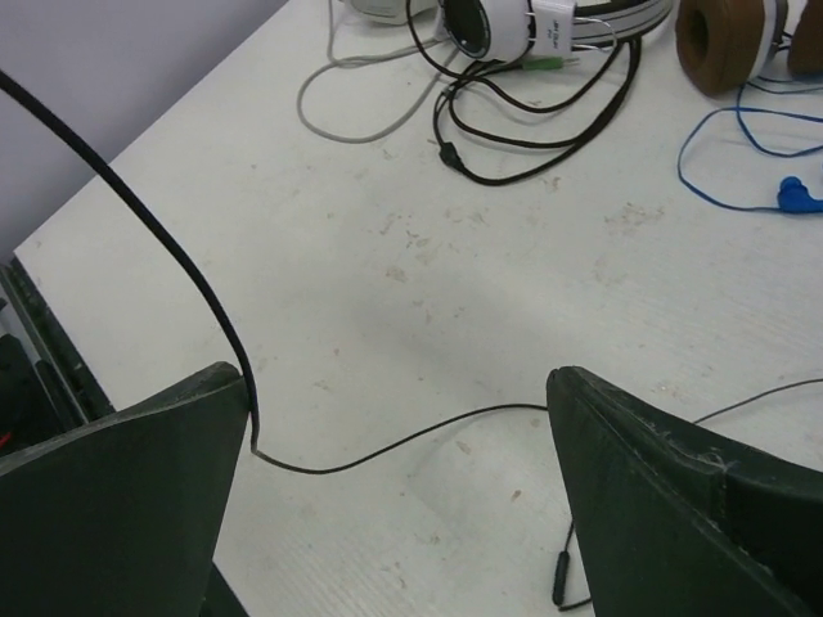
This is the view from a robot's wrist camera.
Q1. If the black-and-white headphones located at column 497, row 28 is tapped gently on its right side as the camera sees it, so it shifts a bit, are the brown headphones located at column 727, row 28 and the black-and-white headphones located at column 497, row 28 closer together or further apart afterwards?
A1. further apart

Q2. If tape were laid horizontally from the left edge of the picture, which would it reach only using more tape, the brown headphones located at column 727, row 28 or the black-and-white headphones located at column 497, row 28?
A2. the brown headphones

